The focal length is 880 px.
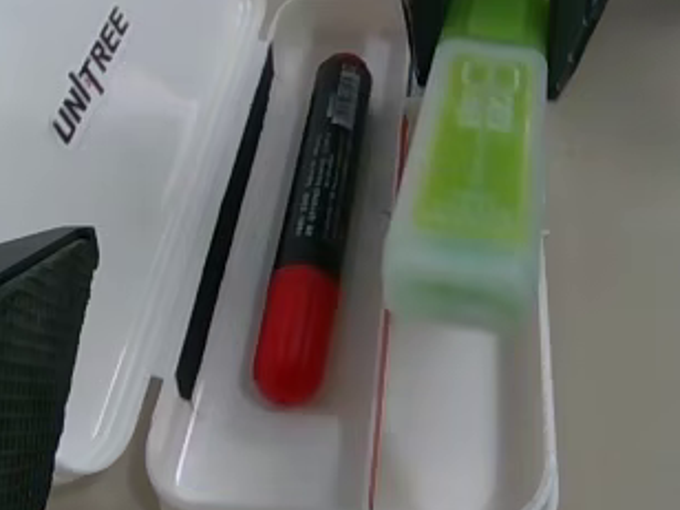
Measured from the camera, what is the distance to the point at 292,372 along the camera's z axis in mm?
205

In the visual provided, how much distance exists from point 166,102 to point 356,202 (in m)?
0.061

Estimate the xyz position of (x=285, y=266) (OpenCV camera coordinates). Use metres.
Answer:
(-0.014, 0.003, 0.224)

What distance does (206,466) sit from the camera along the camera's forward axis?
0.199 m

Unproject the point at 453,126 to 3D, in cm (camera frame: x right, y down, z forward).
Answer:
(2.4, -2.7, 18.4)

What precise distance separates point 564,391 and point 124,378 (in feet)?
0.332

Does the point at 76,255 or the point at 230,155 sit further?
the point at 230,155

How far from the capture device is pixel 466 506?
18.7 centimetres

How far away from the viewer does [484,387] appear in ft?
0.676

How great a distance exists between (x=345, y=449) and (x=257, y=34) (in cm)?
15.8

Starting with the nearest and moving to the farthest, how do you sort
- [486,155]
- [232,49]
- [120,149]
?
[486,155] < [120,149] < [232,49]

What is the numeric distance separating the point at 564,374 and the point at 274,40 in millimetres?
156

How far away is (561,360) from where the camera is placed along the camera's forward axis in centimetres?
21.2

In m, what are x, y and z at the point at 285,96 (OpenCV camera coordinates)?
(-0.018, -0.053, 0.288)

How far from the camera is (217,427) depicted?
205mm

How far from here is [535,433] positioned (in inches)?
7.54

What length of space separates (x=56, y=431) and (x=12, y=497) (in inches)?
0.53

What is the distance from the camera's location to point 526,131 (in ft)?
0.593

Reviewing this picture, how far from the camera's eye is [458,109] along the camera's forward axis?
18.8 cm

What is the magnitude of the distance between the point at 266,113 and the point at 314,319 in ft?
0.302

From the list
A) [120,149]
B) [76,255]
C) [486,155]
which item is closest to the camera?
[76,255]

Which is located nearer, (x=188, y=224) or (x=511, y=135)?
(x=511, y=135)

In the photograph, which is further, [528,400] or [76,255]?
[528,400]
